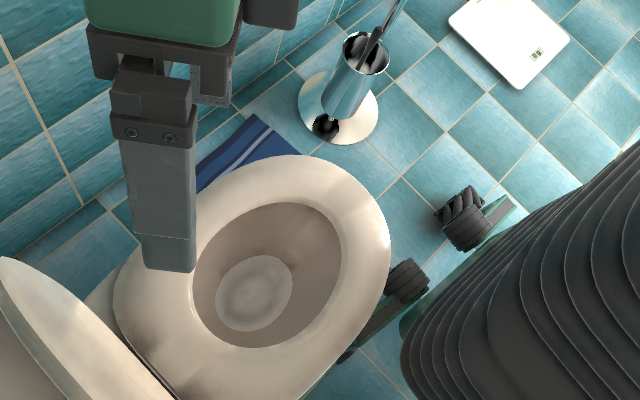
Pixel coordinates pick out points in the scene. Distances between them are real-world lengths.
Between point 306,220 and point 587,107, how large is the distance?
1090mm

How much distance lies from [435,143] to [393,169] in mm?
153

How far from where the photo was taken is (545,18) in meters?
1.74

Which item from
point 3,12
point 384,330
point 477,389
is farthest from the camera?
point 384,330

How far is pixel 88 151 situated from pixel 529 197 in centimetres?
112.1

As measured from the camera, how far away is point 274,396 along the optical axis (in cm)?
83.9

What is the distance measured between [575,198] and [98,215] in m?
0.98

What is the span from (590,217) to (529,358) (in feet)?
0.65

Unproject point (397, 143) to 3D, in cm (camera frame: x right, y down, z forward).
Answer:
(20.7, -15.1, 149.2)

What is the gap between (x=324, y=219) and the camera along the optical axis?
104.4 centimetres

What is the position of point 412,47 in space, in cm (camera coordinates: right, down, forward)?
(26.6, -43.9, 160.9)

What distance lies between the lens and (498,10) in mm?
1703

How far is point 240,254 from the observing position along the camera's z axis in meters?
1.08

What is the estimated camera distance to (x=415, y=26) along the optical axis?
1.64 metres

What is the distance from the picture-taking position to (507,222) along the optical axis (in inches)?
58.70

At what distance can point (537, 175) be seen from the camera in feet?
5.13

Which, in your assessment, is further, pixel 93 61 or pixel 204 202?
pixel 204 202

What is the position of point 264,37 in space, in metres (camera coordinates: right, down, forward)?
(-0.128, -0.375, 1.291)

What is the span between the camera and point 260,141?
1.40 metres

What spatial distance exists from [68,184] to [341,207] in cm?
55.9

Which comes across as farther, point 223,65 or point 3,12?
point 3,12

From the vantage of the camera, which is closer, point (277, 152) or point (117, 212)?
point (117, 212)

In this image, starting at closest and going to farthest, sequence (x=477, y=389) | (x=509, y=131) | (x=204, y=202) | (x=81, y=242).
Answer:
(x=477, y=389) → (x=204, y=202) → (x=81, y=242) → (x=509, y=131)
